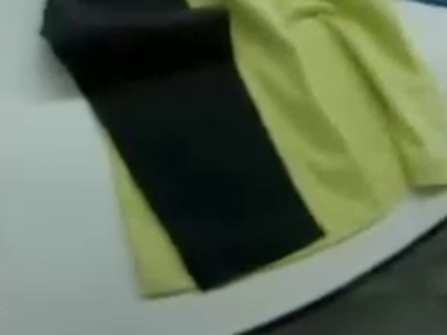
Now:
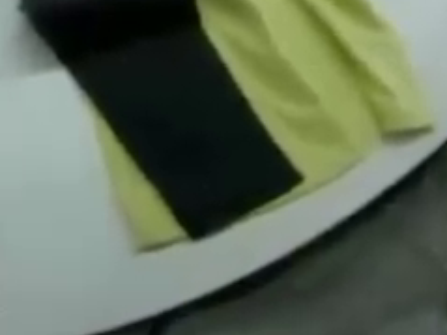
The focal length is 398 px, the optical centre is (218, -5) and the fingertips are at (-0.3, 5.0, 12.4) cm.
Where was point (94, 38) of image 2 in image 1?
[118, 69]
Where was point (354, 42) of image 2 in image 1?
[390, 85]
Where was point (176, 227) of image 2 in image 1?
[185, 276]
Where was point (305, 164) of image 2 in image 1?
[327, 218]
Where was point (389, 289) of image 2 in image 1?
out of view
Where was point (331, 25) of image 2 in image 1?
[369, 66]
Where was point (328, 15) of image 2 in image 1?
[366, 55]
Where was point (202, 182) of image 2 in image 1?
[217, 231]
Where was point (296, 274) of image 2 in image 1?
[307, 328]
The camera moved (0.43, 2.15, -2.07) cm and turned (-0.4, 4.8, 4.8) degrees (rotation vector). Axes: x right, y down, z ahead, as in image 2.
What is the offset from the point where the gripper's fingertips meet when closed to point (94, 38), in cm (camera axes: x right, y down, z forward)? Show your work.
Match in image 1: (118, 69)
Lens distortion: small
With the camera's turn undone = (118, 69) rotated by (0.4, -4.8, -4.8) degrees = (89, 78)
Shift in y = 78 − 38 = 40 px
Pixels from centre = 78 − (-5) = 83 px
Depth = (focal length × move down − pixels from centre × move ahead) ÷ shift = (398 × 2.15 − 83 × (-2.07)) ÷ 40 = (855.7 − (-171.81)) ÷ 40 = 1027.51 ÷ 40 = 25.7 cm
Right of the camera ≈ -8.4 cm
Down from the camera ≈ 2.9 cm
Offset = (right, down, depth) − fingertips = (-8.4, 2.9, 25.7) − (-0.3, 5.0, 12.4) = (-8.1, -2.1, 13.3) cm
Between the fingers? no
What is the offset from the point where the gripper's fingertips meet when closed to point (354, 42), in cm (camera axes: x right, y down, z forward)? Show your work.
Match in image 1: (390, 85)
Lens distortion: too large to triangulate
Depth by eye ≈ 33.8 cm
Right of the camera ≈ 12.1 cm
Down from the camera ≈ 4.1 cm
Offset = (right, down, depth) − fingertips = (12.1, 4.1, 33.8) − (-0.3, 5.0, 12.4) = (12.4, -0.9, 21.4) cm
Between the fingers? no
